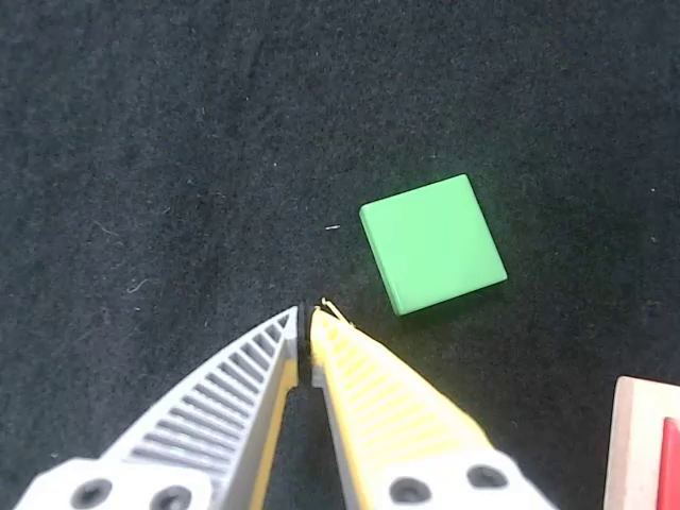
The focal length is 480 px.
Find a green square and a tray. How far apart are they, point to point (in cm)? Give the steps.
Green square: pixel (432, 243), depth: about 14.5 cm
Tray: pixel (638, 446), depth: about 14.1 cm
Offset in the image plane: about 8.4 cm
Depth offset = 14.5 - 14.1 = 0.4 cm
Total distance = sqrt(offset in the image plane^2 + depth offset^2) = sqrt(8.4^2 + 0.4^2) = 8.4 cm
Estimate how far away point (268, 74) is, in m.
0.160
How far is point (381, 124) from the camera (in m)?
0.160
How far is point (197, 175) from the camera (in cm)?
15.3
